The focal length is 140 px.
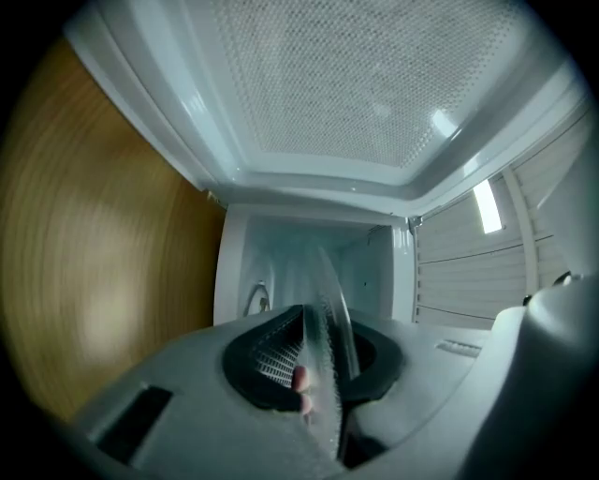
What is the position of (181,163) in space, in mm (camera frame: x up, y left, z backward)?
(54, 86, -76)

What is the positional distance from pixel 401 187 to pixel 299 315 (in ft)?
0.45

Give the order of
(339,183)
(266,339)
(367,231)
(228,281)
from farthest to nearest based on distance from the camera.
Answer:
1. (367,231)
2. (228,281)
3. (339,183)
4. (266,339)

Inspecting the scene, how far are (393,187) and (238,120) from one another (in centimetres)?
12.7

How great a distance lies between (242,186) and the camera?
0.368ft

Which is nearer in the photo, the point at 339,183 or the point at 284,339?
the point at 284,339

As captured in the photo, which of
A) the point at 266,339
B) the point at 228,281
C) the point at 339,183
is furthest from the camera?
the point at 228,281

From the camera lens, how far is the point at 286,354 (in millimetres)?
82

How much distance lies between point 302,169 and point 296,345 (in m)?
0.14

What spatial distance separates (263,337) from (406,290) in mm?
161

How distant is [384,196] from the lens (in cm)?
11.0

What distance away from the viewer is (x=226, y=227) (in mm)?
148

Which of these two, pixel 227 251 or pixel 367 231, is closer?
pixel 227 251

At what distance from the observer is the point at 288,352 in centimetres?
8.5

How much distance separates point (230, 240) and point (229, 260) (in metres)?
0.02

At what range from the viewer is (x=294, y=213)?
14.9 cm

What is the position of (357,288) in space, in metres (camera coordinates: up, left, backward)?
(-0.096, -0.110, -0.257)

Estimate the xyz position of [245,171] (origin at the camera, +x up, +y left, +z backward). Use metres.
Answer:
(0.055, 0.045, -0.104)

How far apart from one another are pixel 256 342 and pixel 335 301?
0.05m

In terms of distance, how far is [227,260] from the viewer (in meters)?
0.14

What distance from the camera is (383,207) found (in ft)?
0.42

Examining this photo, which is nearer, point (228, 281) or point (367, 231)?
point (228, 281)

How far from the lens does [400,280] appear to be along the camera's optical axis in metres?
0.14
